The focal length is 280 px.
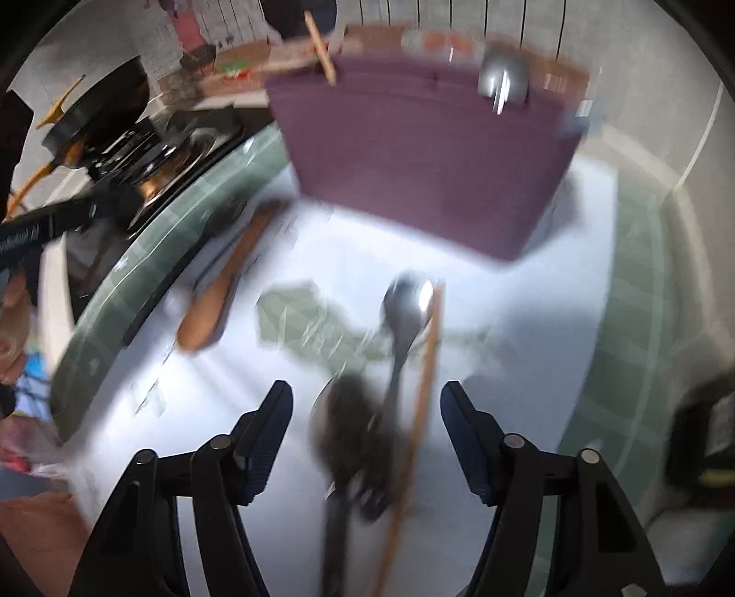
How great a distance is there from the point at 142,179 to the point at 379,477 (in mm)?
411

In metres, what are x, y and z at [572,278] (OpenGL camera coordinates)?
(0.148, 0.024, -0.163)

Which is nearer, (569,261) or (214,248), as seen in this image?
(569,261)

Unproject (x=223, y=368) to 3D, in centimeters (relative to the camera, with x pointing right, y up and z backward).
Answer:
(-9.2, -3.6, -16.3)

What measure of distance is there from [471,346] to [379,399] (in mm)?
61

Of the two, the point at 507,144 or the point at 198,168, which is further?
the point at 198,168

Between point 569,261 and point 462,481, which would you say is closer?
point 462,481

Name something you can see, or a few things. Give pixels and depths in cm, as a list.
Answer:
- metal spoon (406, 312): 16.9 cm
- chopstick (425, 390): 14.7 cm
- dark-headed utensil (353, 431): 14.1 cm

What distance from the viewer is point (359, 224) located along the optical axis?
205 millimetres

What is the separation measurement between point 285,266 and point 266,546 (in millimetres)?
186

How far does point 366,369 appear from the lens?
0.512 feet

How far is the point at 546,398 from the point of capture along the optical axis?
134 mm

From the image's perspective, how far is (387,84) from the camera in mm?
107

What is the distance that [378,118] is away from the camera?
129mm

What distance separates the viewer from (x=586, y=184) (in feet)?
0.65

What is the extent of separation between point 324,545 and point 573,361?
0.592ft

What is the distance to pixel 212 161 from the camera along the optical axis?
0.902ft

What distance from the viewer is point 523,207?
5.28 inches
